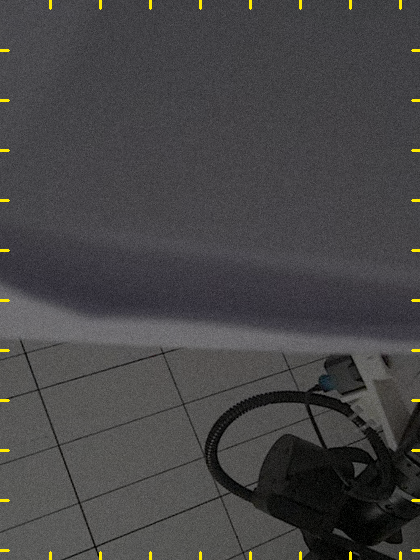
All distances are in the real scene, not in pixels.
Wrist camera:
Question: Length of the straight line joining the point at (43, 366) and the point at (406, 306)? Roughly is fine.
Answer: 76 cm.

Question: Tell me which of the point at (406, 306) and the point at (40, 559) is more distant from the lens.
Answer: The point at (40, 559).

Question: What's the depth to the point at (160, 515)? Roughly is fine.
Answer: 72 cm.

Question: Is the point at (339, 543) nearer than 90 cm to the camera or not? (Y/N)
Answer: Y.

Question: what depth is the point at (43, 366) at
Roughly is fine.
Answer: 78 cm.

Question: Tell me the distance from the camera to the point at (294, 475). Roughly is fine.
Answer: 42 cm.

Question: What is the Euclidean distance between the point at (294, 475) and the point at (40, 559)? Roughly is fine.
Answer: 42 cm.

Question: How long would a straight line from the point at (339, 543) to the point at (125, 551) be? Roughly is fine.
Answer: 37 cm.

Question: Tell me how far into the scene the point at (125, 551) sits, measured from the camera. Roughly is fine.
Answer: 70 cm.

